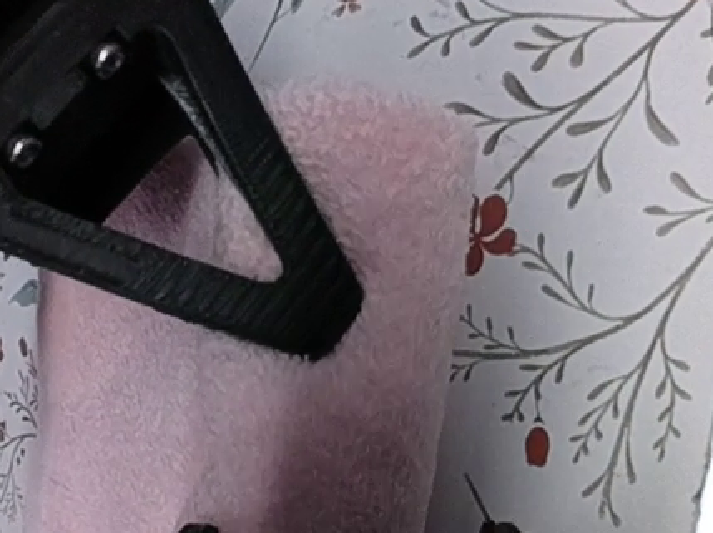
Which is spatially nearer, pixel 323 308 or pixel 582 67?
pixel 323 308

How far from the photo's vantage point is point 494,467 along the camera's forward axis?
11.6cm

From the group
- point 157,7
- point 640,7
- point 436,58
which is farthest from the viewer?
point 436,58

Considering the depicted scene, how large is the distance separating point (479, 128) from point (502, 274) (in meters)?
0.035

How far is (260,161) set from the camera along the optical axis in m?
0.094

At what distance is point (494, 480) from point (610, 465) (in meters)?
0.026

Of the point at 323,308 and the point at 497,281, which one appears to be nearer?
the point at 323,308

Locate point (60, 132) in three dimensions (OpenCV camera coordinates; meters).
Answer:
(-0.051, -0.023, 0.087)

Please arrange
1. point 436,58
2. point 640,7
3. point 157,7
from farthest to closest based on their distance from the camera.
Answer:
point 436,58 → point 640,7 → point 157,7

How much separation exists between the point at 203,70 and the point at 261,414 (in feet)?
0.200

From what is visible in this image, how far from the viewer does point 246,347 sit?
0.101 metres

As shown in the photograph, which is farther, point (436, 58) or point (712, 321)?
point (436, 58)

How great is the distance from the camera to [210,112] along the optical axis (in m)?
0.091

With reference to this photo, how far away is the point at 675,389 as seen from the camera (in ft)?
0.328

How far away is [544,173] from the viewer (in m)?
0.120

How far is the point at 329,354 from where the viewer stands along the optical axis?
0.098 m

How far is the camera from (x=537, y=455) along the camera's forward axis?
0.367 feet

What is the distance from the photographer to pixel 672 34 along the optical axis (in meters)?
0.108

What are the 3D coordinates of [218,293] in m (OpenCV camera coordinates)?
(-0.023, 0.004, 0.091)

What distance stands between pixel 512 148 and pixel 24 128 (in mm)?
100

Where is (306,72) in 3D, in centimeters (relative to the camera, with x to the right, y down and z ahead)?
(-1.4, -5.6, 15.6)

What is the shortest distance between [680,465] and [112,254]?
0.114m
